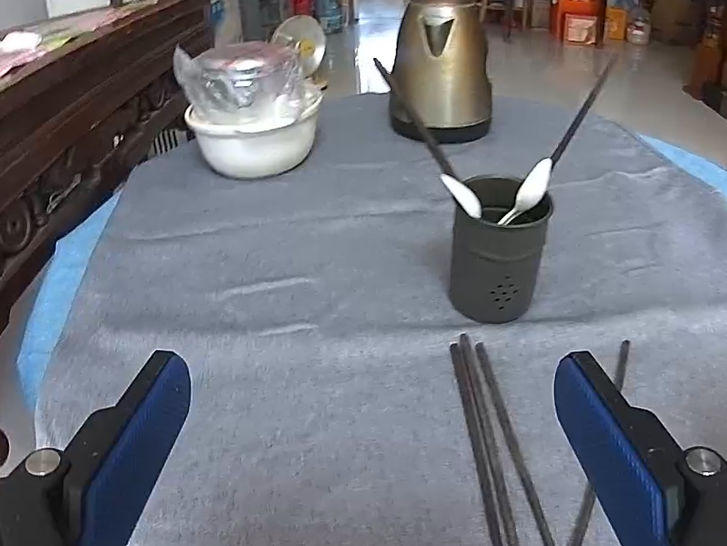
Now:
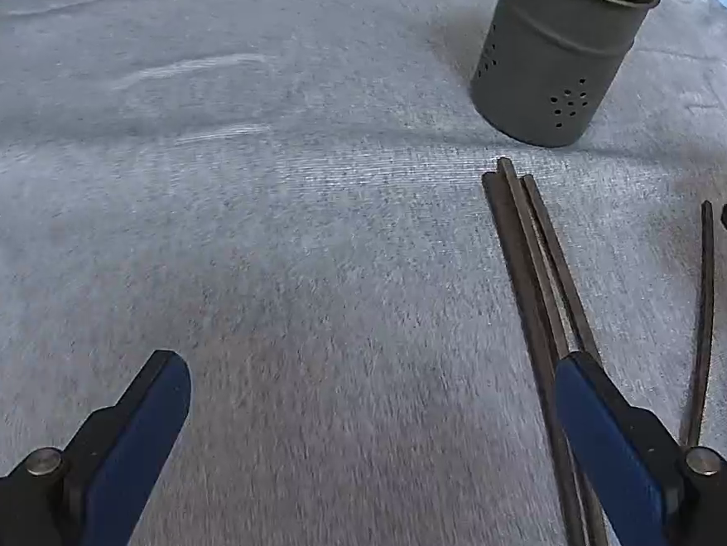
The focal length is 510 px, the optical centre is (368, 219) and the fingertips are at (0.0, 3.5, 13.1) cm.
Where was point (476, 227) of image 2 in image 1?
[443, 379]
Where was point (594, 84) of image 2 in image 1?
[520, 277]
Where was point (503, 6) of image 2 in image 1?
[454, 239]
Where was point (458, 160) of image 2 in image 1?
[434, 338]
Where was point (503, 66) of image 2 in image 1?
[461, 275]
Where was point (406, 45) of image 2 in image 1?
[407, 264]
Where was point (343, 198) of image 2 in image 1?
[360, 365]
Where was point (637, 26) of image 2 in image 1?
[543, 233]
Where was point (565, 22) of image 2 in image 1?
[490, 245]
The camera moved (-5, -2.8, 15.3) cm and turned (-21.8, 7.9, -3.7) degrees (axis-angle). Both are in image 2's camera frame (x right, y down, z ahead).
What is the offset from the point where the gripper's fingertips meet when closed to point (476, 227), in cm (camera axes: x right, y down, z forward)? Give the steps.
In image 1: (443, 379)
Lens distortion: small
Corrected for the turn = (443, 379) rotated by (21.8, -7.9, 3.7) degrees = (366, 181)
Disparity in x = 366 - 476 = -110 px
Pixels from centre = 366 - 368 = -2 px
Depth = (focal length × move right - pixels from centre × move ahead) / disparity = (510 × (-5) - (-2) × 15.3) / (-110) = (-2550 - (-30.6)) / (-110) = -2519.4 / (-110) = 22.9 cm
Right of the camera = (x - centre x) × depth / focal length = (476 - 368) × 22.9 / 510 = 4.8 cm
Down from the camera = (y - centre y) × depth / focal length = (227 - 219) × 22.9 / 510 = 0.4 cm
Offset = (right, down, depth) - fingertips = (4.8, 0.4, 22.9) - (0.0, 3.5, 13.1) = (4.8, -3.1, 9.8) cm
Would closing now pinch that exact spot? no
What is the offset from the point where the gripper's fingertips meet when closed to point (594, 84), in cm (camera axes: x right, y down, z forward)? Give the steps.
In image 1: (520, 277)
Lens distortion: too large to triangulate
Depth by eye ≈ 23.5 cm
Right of the camera ≈ 11.5 cm
Down from the camera ≈ -6.8 cm
Offset = (right, down, depth) - fingertips = (11.5, -6.8, 23.5) - (0.0, 3.5, 13.1) = (11.5, -10.3, 10.4) cm
Would closing now pinch that exact spot? no
